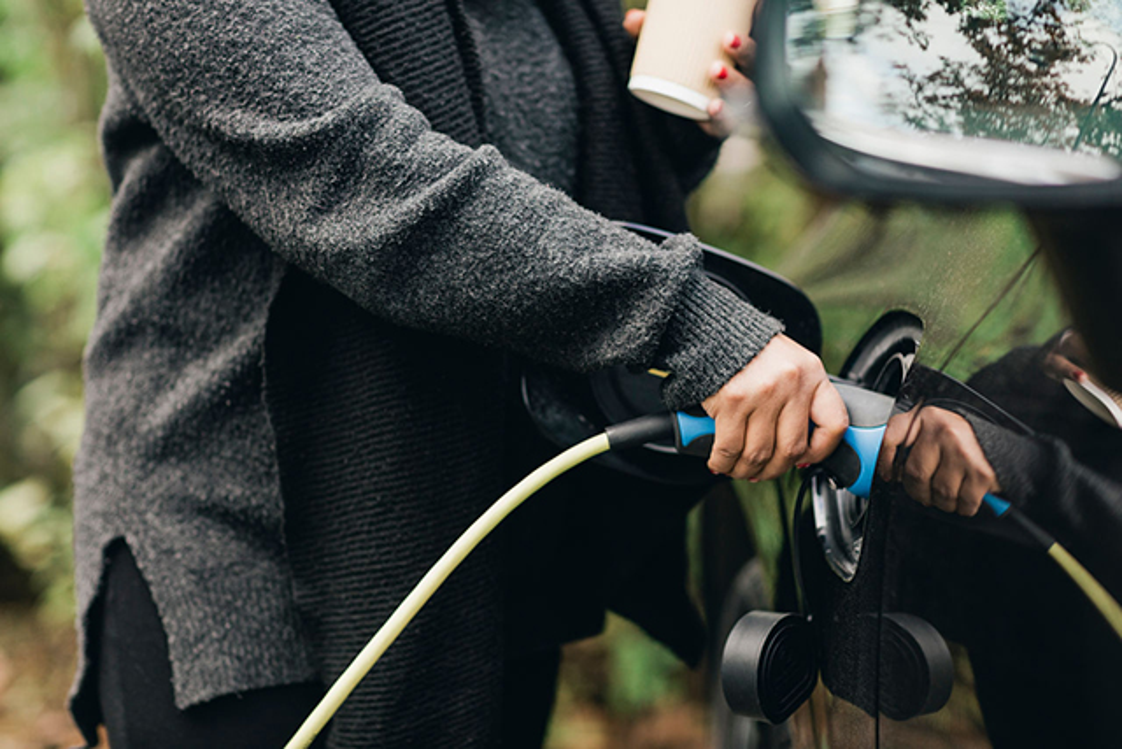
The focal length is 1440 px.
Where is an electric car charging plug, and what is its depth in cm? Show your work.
Location: (840, 462)
Edges: (674, 434), (882, 437)
Size in the image = √((882 - 674)² + (437 - 434)²) = 208 px
Physical size ≈ 15.7 cm
Distance = focal length · physical size / size in the image = 1440 · 15.7 / 208 = 108.7 cm
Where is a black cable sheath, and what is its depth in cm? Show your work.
Location: (640, 430)
Edges: (609, 439), (672, 423)
Size in the image = √((672 - 609)² + (439 - 423)²) = 65 px
Physical size ≈ 5.2 cm
Distance = focal length · physical size / size in the image = 1440 · 5.2 / 65 = 115.2 cm
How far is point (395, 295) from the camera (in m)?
1.108
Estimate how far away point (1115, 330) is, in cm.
87.0
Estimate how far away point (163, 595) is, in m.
1.242
